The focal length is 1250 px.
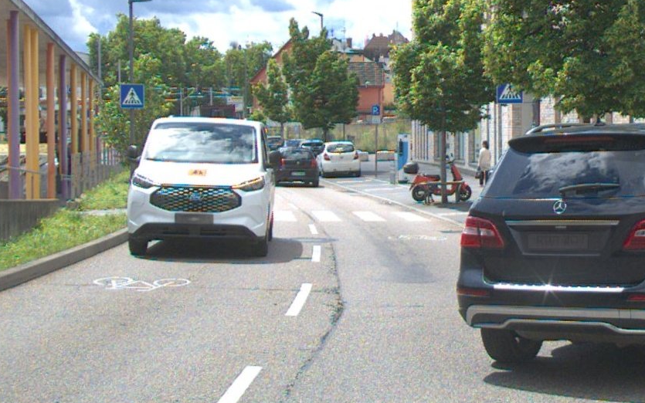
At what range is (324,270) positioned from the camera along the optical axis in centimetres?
1667

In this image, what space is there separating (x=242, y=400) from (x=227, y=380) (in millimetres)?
507

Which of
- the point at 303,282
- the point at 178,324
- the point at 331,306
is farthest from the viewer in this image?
the point at 303,282

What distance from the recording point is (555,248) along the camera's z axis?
8098mm

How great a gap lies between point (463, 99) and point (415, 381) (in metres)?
26.3

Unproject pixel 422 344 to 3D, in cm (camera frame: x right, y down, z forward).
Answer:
(83, 113, 1032)

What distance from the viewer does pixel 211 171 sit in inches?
710

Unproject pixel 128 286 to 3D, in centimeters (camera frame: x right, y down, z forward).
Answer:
(-214, 91, 1438)

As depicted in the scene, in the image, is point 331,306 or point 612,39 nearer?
point 331,306

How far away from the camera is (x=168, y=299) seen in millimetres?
13183

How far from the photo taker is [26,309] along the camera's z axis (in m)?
12.2

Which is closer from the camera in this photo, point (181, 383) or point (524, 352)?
point (181, 383)

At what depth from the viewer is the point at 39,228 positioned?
73.1ft

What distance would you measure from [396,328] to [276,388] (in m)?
3.01

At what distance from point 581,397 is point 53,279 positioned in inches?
325

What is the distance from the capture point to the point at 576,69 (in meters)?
17.8

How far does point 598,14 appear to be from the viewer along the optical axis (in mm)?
17891

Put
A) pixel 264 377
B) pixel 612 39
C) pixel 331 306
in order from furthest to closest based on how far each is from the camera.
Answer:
1. pixel 612 39
2. pixel 331 306
3. pixel 264 377

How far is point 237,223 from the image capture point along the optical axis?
1776cm

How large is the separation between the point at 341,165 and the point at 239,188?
121 ft

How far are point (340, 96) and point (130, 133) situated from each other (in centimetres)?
1824

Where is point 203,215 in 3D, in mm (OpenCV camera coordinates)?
(-1632, 182, 17707)
